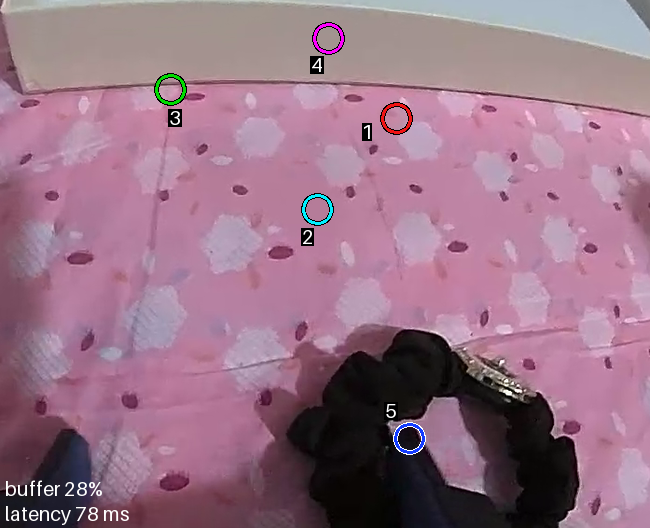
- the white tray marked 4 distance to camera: 0.169 meters
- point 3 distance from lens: 0.172 meters
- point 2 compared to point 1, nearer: point 2
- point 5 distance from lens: 0.112 meters
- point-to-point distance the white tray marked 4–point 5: 0.119 meters
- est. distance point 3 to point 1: 0.074 meters
